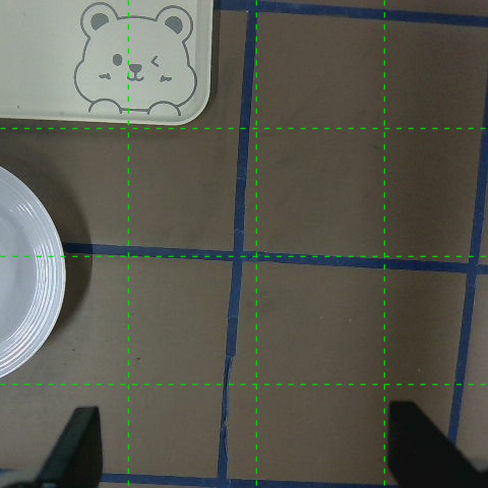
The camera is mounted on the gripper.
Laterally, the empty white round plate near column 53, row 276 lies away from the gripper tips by 158 mm to the left.
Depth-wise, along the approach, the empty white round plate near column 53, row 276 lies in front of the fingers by 288 mm.
